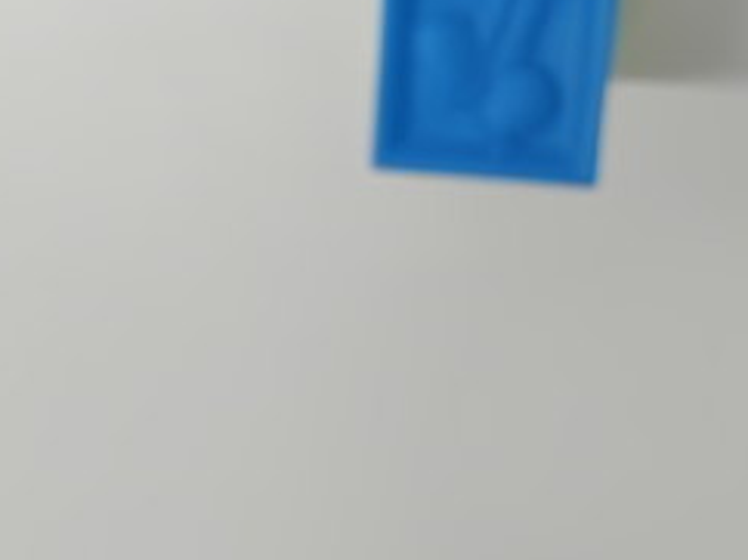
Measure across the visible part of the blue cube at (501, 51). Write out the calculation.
Real size ≈ 5.2 cm
Edges: (385, 44), (610, 58)
Size in the image = √((610 − 385)² + (58 − 44)²) = 225 px
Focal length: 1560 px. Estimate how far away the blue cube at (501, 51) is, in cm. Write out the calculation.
Distance = focal length × real size / size in the image = 1560 × 5.2 / 225 = 36.1 cm
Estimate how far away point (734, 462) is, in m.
0.494
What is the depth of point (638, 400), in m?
0.488
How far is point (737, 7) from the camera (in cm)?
45.3
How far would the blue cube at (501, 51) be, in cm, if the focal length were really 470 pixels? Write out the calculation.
Distance = focal length × real size / size in the image = 470 × 5.2 / 225 = 10.9 cm
